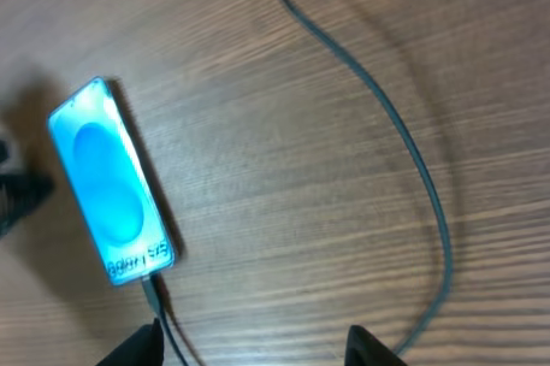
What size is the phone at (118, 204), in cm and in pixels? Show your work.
Actual span ~ 14.3 cm
Opposite edges: (74, 95), (147, 274)
Apparent span = sqrt((147 - 74)**2 + (274 - 95)**2) = 193 px
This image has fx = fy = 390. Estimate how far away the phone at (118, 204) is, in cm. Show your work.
Distance = focal length * actual span / apparent span = 390 * 14.3 / 193 = 28.9 cm
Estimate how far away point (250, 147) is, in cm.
24.8
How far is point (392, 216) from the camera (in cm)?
21.9
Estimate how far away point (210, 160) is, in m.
0.261
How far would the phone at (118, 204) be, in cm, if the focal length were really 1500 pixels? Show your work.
Distance = focal length * actual span / apparent span = 1500 * 14.3 / 193 = 111.1 cm
